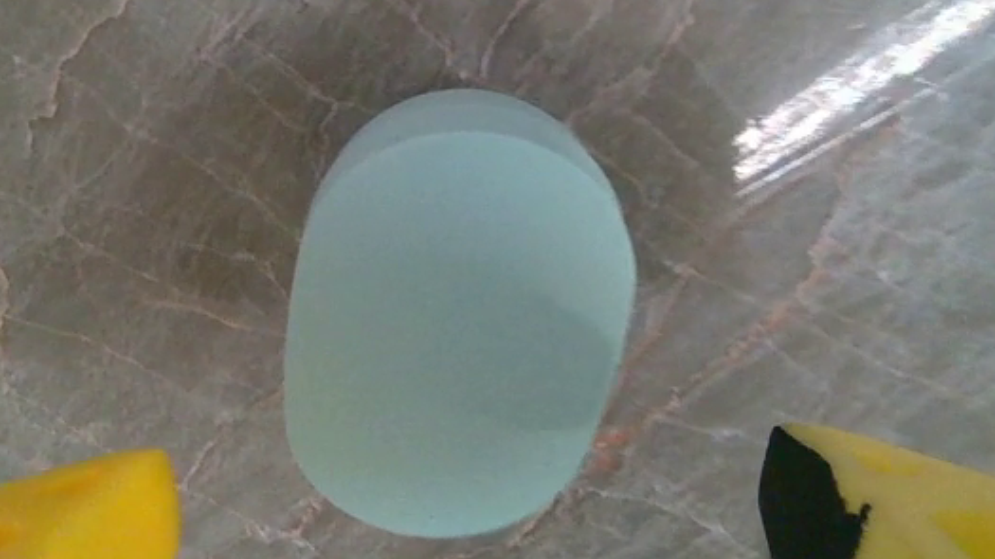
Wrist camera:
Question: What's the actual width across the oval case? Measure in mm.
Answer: Approx. 39 millimeters.

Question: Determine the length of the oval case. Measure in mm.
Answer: Approx. 59 millimeters.

